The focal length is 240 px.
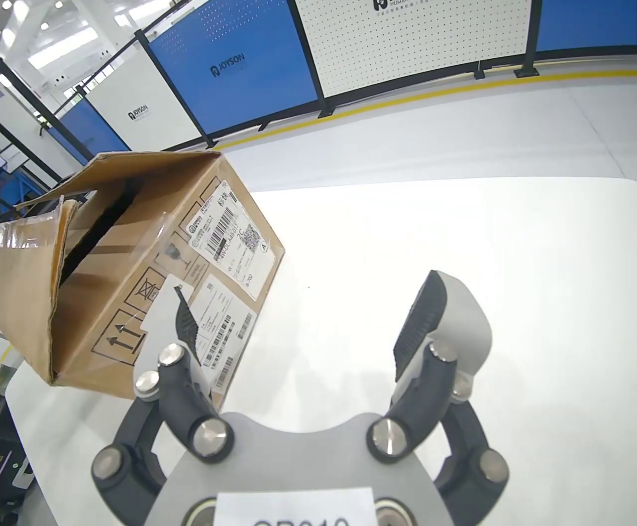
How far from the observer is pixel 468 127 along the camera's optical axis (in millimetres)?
1344

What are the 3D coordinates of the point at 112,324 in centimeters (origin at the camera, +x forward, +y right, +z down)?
(17.1, -14.5, 4.6)

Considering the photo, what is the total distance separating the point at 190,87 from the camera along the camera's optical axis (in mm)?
2351

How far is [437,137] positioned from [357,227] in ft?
4.68

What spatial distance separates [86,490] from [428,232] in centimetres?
52.7

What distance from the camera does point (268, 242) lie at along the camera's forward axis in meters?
0.32

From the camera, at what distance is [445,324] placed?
0.252 feet

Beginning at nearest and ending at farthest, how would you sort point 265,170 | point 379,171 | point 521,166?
point 521,166 < point 379,171 < point 265,170

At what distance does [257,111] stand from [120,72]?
1.56 m

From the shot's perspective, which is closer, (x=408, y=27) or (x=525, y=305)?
(x=525, y=305)

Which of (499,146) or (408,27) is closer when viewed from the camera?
(499,146)

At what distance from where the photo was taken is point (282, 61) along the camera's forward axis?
1.94m

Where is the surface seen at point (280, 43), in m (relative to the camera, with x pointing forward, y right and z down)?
(1.826, -0.255, -1.745)

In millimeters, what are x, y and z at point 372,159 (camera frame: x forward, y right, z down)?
(1497, 376, -638)

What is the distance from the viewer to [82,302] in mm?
180

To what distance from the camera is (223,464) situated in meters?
0.05

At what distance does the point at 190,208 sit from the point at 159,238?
0.131ft

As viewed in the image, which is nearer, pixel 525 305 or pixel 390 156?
pixel 525 305

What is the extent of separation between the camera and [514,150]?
1122 mm

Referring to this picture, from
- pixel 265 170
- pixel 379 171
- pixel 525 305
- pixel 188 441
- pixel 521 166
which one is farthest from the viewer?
pixel 265 170

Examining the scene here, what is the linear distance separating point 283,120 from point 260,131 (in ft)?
0.91

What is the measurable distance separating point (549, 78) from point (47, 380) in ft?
7.83

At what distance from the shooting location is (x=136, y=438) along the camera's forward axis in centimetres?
6.9
